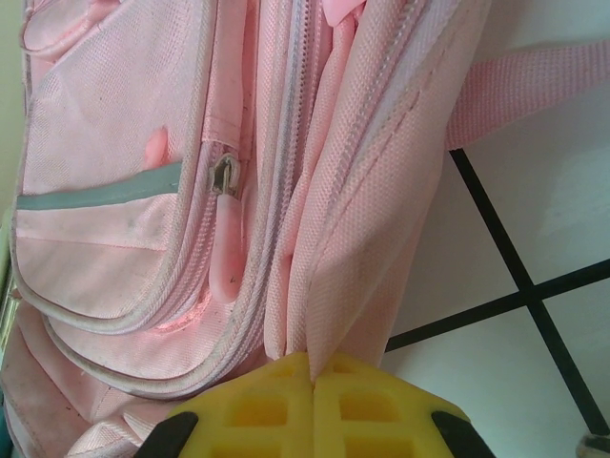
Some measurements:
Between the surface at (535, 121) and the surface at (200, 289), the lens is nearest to the surface at (535, 121).
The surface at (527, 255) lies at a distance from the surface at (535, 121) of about 3.7 centimetres.
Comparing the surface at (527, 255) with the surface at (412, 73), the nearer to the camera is the surface at (412, 73).
